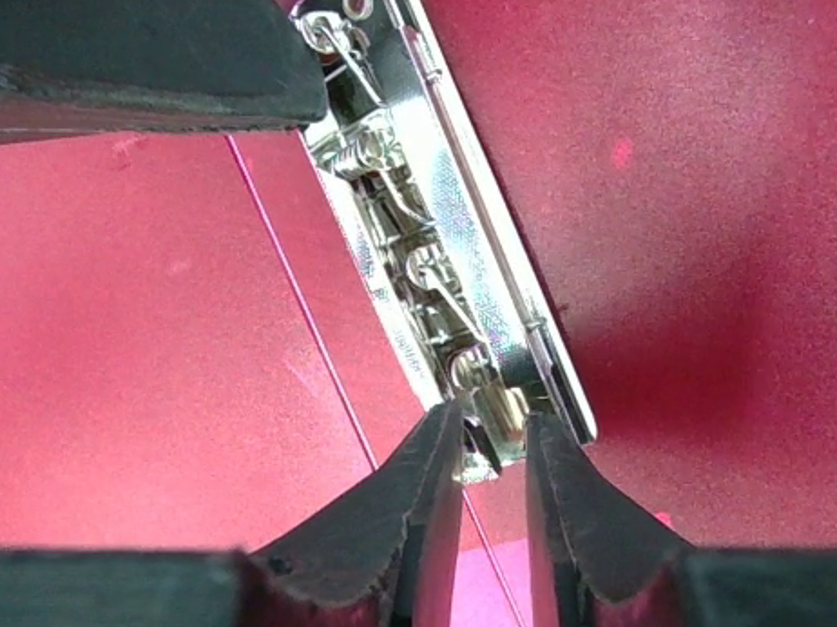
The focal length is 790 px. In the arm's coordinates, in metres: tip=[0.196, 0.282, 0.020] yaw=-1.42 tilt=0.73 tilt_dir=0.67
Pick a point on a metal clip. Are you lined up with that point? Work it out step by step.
Metal clip: at (433, 247)
Spot straight below the gripper: (508, 413)
Error right in the image ≈ -0.016 m
Error up in the image ≈ 0.033 m
Image right, in the arm's axes = (cos(yaw), sin(yaw)) = (cos(-1.42), sin(-1.42)) = (0.150, -0.989)
Image up, in the arm's axes = (-sin(yaw), cos(yaw)) = (0.989, 0.150)
Move = error right × image right + error up × image up = -0.016 × (0.150, -0.989) + 0.033 × (0.989, 0.150) = (0.030, 0.021) m
New position = tip + move = (0.196, 0.282) + (0.030, 0.021) = (0.226, 0.303) m
Distance to move = √(0.030² + 0.021²) = 0.037 m
Lined up (within 0.02 m)? 0.037 ≥ 0.02, so no
